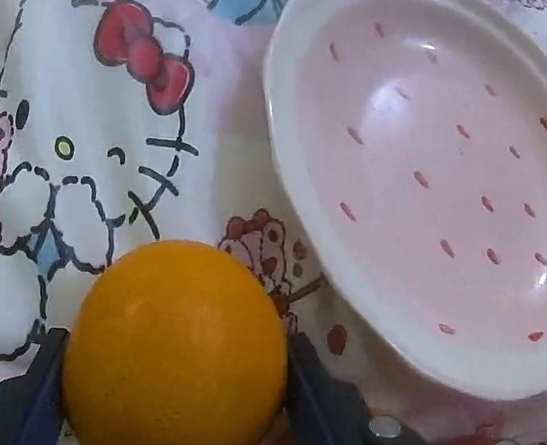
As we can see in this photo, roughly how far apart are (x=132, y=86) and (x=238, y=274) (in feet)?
0.245

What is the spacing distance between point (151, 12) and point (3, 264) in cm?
10.3

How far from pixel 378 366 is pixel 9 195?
5.37 inches

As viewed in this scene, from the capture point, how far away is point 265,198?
0.149m

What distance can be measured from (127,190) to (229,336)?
2.45 inches

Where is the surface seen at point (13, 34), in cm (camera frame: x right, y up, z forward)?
(-8.8, 6.9, 12.6)

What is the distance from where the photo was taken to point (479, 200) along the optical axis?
0.189 metres

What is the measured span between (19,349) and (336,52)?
16.6 cm

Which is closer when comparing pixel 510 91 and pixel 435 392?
pixel 435 392

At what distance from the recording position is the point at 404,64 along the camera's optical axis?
0.658ft

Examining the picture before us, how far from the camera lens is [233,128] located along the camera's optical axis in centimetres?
14.9

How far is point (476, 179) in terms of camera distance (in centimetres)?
19.2

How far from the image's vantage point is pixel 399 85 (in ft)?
0.644

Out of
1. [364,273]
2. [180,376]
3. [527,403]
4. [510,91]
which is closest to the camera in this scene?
[180,376]

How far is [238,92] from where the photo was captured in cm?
15.5

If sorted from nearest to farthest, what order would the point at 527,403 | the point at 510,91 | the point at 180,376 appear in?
the point at 180,376, the point at 527,403, the point at 510,91

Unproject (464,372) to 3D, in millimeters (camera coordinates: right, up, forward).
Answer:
(66, -48, 132)

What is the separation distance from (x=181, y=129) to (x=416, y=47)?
13.6cm

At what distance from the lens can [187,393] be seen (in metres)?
0.084

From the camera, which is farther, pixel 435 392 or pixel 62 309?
pixel 435 392

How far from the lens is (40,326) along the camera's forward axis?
0.113 metres

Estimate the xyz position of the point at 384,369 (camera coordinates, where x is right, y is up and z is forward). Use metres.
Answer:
(0.042, -0.052, 0.151)

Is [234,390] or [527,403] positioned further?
[527,403]
